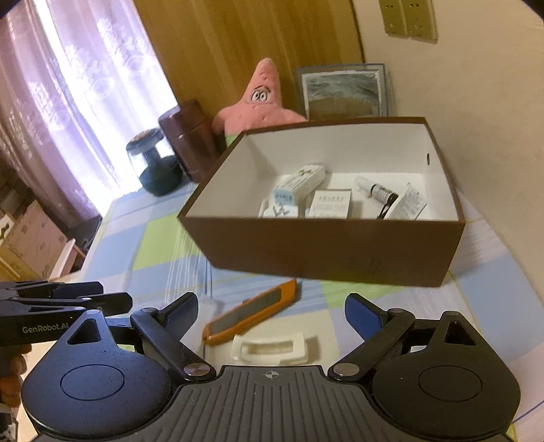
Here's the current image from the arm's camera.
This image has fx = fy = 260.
how wide would u say the knife is -> 3.5 centimeters
Say which is nearer to the lens: the knife or the dropper bottle. -> the knife
What's the distance between the dropper bottle at (374,189) and the sachet at (408,202)? -> 6.2 centimeters
